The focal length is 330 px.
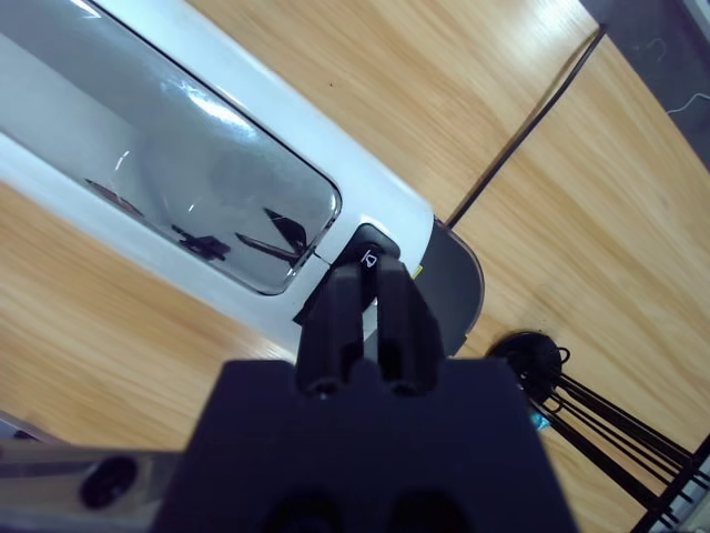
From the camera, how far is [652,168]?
39.8 centimetres

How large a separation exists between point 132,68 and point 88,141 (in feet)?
0.090

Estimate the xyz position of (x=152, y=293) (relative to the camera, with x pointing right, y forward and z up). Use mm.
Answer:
(-205, 319, -11)

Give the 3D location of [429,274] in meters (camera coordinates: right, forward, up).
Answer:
(0.038, 0.190, 0.004)

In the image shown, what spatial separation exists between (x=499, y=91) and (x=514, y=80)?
0.065 ft

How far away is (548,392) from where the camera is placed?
390 mm

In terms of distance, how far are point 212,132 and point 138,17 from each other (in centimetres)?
4.3

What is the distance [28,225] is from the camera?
0.286 m

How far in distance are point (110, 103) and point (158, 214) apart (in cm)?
3.6

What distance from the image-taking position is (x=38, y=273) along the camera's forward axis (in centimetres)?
29.5

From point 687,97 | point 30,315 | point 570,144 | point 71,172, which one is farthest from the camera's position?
point 687,97

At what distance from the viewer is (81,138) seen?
0.103 m

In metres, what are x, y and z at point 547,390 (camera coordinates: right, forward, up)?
(0.218, 0.391, -0.129)

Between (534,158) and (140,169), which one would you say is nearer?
(140,169)

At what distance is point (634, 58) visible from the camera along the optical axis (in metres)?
1.169

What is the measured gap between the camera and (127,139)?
0.347ft

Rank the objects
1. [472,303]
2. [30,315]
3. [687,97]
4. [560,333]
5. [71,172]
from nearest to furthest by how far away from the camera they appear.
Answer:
[71,172] → [472,303] → [30,315] → [560,333] → [687,97]

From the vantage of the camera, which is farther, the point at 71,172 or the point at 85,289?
the point at 85,289

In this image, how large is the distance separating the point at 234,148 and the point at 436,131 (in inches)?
11.05

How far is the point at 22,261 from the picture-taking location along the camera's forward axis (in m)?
0.291

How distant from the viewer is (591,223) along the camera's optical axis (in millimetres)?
397

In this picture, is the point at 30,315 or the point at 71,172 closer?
the point at 71,172

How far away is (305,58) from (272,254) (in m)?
0.272
